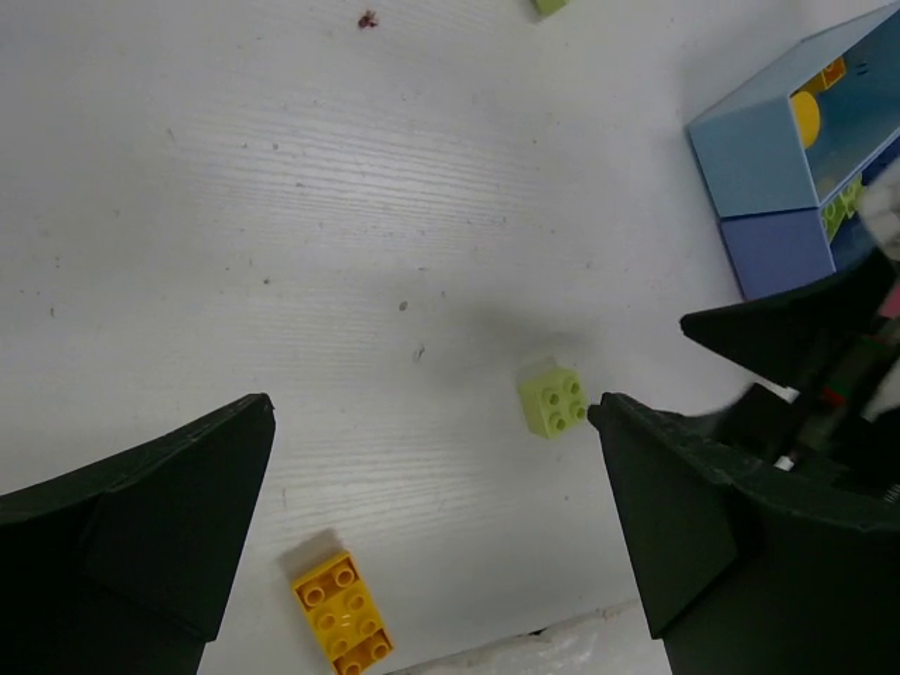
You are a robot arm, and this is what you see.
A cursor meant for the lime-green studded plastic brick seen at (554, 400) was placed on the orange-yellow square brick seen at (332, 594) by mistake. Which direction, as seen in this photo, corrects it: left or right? Right.
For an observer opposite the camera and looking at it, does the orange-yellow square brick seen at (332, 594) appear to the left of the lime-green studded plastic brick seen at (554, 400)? No.
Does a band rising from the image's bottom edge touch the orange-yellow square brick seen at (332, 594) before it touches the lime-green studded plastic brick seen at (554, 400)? Yes.
